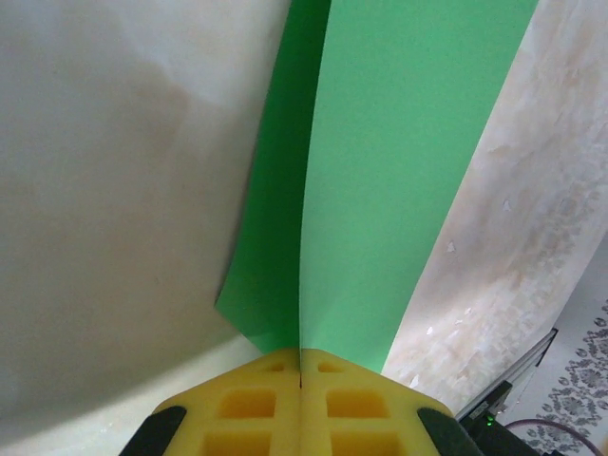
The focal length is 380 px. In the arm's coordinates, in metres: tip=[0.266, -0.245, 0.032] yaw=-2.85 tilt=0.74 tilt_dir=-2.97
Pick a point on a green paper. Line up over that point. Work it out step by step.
Green paper: pixel (258, 296)
Going straight down, the gripper lands at: (264, 333)
Gap right in the picture ≈ 0.000 m
Gap up in the picture ≈ 0.013 m
Picture right, in the arm's axes = (cos(yaw), sin(yaw)) = (cos(-2.85), sin(-2.85)) = (-0.958, -0.287)
Picture up, in the arm's axes = (-sin(yaw), cos(yaw)) = (0.287, -0.958)
Move = gap right · picture right + gap up · picture up = 0.000 · (-0.958, -0.287) + 0.013 · (0.287, -0.958) = (0.004, -0.012) m
New position = tip + move = (0.266, -0.245) + (0.004, -0.012) = (0.270, -0.257) m
Length of the move = √(0.004² + (-0.012)²) = 0.013 m
Already lined up (within 0.02 m)? 0.013 < 0.02, so yes
